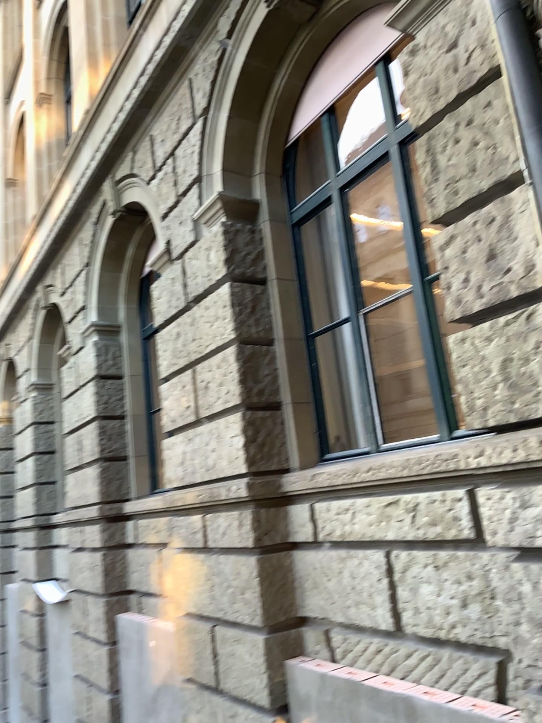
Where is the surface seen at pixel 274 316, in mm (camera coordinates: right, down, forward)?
(32, -295, 4730)

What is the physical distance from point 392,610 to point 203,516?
68.7 inches

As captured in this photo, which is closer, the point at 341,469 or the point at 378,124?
the point at 341,469

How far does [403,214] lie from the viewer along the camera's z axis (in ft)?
12.6

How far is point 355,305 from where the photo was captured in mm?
4281

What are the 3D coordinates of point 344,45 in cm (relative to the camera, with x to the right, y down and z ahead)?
(59, -242, 471)

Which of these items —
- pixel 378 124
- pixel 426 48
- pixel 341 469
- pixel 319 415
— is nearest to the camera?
pixel 426 48

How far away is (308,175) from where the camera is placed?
5.00 m

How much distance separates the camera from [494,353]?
2512mm

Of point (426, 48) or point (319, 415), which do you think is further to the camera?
point (319, 415)

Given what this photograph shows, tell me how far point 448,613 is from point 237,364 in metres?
2.21

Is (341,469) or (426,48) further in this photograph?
(341,469)

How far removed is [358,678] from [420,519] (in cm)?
97

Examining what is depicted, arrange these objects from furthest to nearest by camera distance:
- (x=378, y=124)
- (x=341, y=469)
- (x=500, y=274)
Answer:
(x=378, y=124), (x=341, y=469), (x=500, y=274)

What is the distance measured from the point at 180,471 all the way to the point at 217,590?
98 cm

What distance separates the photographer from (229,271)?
467cm

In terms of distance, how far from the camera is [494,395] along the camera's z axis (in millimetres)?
2520

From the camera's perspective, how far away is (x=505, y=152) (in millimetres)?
2539

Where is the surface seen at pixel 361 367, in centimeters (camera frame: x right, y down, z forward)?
(64, 9, 421)

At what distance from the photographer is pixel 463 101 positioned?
2752mm

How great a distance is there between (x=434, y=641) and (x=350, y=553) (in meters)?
0.76

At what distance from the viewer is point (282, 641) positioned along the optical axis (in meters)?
4.04

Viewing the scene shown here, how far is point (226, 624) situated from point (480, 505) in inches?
97.2
